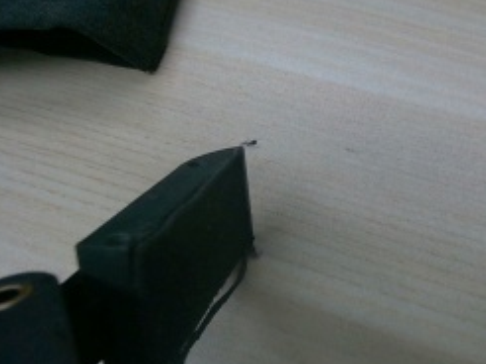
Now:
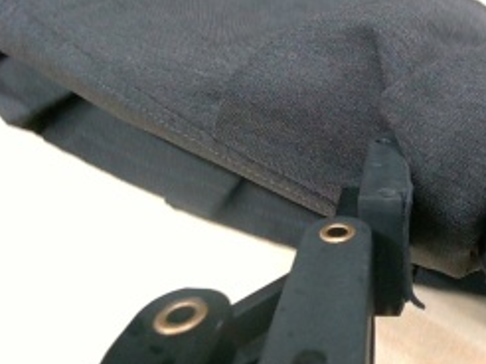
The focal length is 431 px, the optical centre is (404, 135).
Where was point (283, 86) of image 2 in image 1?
out of view
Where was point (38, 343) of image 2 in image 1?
out of view
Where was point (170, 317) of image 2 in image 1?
on the gripper
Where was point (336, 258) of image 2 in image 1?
on the gripper
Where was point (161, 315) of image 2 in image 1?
on the gripper
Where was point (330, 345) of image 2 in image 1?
on the gripper
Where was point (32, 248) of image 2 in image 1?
out of view
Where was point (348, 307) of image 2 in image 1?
on the gripper
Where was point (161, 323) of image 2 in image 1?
on the gripper
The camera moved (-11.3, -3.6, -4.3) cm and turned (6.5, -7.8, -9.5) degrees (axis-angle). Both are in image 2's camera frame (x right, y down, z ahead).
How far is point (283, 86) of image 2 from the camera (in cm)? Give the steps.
Match in image 1: out of view, so can't triangulate
Depth ≈ 14.4 cm
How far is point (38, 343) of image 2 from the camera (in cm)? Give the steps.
Match in image 1: out of view, so can't triangulate
Depth ≈ 15.4 cm
